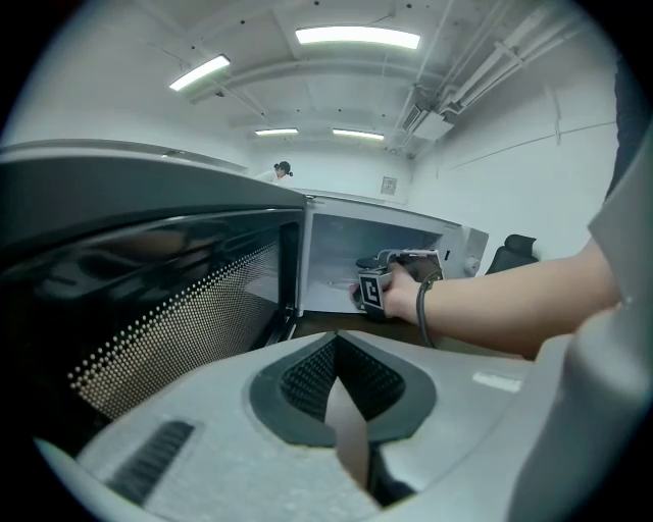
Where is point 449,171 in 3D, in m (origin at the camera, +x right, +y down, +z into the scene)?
(2.337, -1.701, 2.343)

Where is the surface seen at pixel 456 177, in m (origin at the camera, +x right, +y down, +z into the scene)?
(2.277, -1.453, 2.131)

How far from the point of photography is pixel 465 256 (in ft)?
0.946

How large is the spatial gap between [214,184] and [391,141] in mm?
5165

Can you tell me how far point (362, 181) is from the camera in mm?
4438

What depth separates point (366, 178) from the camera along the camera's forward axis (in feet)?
14.424

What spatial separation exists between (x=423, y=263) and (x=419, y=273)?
2.2 centimetres

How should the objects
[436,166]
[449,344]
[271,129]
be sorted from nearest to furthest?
[449,344] < [436,166] < [271,129]

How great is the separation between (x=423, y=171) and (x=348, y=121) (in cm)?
240.3

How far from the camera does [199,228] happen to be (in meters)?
0.062

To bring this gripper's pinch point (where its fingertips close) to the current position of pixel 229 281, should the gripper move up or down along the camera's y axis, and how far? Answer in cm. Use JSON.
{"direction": "up", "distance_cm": 3.4}

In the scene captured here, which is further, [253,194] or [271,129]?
[271,129]

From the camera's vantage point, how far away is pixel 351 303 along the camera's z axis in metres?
0.357

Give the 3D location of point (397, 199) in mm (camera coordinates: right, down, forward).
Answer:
(2145, -1887, 4529)

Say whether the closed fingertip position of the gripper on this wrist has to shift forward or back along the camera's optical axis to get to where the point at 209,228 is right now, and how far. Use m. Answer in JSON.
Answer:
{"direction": "back", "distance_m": 0.040}

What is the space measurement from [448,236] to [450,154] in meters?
3.532

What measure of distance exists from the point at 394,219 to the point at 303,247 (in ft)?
0.593

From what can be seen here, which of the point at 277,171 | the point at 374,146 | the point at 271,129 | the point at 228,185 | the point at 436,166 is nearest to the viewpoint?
the point at 228,185

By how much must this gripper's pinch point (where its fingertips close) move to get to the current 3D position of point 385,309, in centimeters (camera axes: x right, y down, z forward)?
(8.0, 2.9, 12.2)

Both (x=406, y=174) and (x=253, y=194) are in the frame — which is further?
(x=406, y=174)

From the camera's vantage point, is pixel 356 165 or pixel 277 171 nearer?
pixel 277 171

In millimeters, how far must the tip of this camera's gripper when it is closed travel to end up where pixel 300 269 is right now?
191

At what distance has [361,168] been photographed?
4.305 meters

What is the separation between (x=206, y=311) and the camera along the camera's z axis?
90 millimetres

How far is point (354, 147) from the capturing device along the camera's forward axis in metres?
4.099

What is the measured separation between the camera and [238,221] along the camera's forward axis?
3.63 inches

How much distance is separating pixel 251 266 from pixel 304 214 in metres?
0.134
